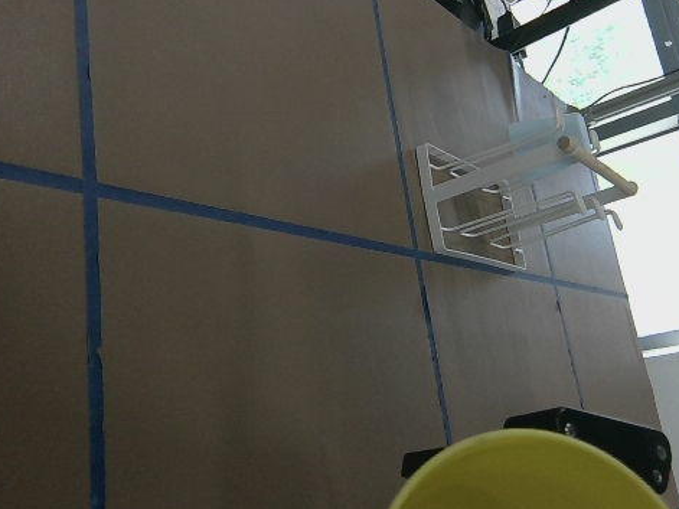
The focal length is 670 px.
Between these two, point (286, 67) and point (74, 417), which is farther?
point (286, 67)

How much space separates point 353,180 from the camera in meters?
0.665

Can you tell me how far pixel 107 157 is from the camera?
435 mm

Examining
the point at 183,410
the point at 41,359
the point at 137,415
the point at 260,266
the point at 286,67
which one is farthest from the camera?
the point at 286,67

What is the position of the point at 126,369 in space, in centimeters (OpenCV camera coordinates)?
(-12.9, 7.0, 40.7)

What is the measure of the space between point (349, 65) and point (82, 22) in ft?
1.081

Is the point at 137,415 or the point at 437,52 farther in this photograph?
the point at 437,52

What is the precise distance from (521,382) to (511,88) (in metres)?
0.522

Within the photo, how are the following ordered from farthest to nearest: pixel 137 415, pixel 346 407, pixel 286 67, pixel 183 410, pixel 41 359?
pixel 286 67, pixel 346 407, pixel 183 410, pixel 137 415, pixel 41 359

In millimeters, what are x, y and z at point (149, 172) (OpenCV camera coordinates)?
(-132, -57, 459)

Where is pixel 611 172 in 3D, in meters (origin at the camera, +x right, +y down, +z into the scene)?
(0.313, -0.095, 0.774)

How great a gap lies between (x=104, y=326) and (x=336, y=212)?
10.90 inches

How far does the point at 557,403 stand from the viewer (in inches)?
36.46

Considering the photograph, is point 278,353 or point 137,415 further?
point 278,353

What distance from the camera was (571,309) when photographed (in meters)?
1.074

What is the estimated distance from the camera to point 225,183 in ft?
1.694

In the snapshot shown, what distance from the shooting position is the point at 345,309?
59.9cm

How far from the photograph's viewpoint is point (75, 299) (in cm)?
39.2

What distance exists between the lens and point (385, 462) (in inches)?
23.16

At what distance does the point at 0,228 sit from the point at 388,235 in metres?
0.401

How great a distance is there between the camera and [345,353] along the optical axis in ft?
1.913

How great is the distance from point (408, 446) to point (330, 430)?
0.367 ft
